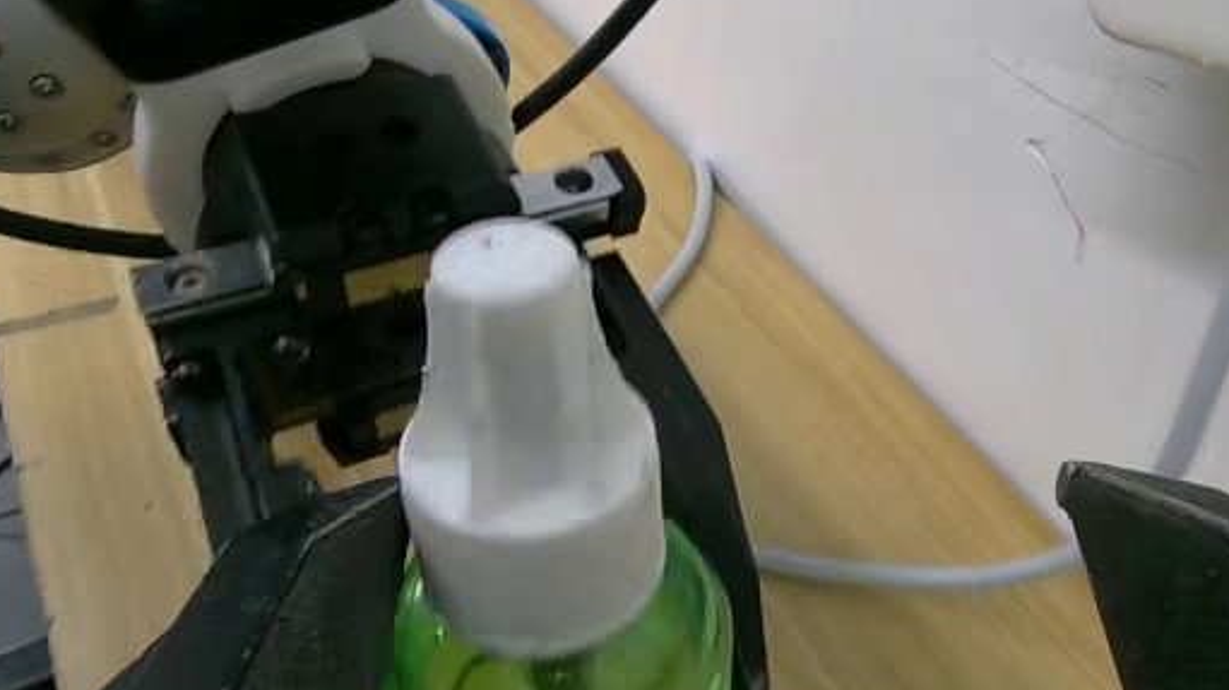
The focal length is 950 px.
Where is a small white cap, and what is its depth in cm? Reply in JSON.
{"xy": [527, 457], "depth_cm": 8.7}
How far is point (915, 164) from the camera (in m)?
0.34
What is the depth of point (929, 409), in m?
0.37
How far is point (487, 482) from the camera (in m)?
0.09
